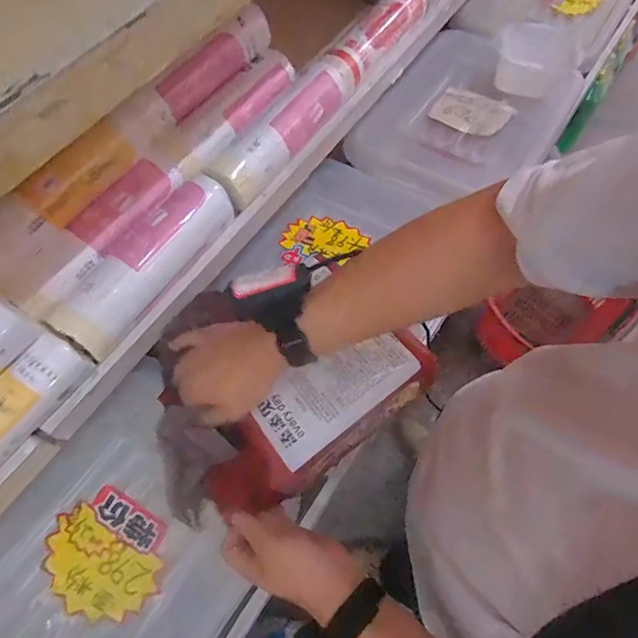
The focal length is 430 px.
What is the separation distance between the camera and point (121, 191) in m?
0.50

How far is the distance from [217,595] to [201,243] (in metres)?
0.42

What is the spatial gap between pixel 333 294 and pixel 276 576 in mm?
253

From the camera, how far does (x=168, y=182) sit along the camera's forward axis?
528 millimetres

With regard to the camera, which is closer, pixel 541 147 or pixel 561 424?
pixel 561 424

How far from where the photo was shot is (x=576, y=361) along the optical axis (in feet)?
1.01

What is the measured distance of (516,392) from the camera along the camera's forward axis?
35.9 centimetres

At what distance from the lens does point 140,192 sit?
0.51 metres

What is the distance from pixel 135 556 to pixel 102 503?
0.243ft

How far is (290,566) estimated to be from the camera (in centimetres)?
38.1

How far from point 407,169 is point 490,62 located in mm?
374

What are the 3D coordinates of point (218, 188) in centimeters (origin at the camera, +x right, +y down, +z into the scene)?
(-12.1, -15.7, 51.9)

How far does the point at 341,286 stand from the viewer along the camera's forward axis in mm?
390

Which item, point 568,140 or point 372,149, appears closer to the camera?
point 372,149

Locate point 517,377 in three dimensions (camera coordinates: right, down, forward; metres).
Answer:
(0.174, 0.051, 0.377)

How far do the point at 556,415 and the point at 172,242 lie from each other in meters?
0.42

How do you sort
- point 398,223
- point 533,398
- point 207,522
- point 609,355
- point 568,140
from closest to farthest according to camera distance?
point 609,355 → point 533,398 → point 207,522 → point 398,223 → point 568,140

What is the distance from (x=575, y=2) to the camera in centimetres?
94.9

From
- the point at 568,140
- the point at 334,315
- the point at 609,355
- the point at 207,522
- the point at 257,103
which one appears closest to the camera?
the point at 609,355

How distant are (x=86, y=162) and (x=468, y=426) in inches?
18.82

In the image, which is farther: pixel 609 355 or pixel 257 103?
pixel 257 103

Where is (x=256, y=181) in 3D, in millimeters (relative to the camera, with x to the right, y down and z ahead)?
(-81, -176, 552)

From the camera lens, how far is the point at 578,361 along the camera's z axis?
0.31 m
